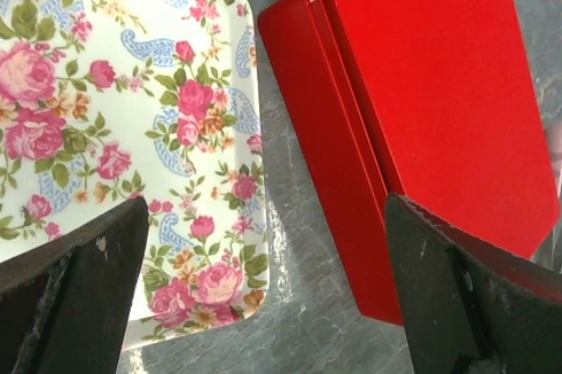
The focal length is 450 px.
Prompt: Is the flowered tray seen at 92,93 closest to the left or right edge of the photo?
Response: left

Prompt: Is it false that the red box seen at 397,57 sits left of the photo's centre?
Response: yes

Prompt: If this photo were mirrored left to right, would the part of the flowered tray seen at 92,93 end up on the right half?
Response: yes

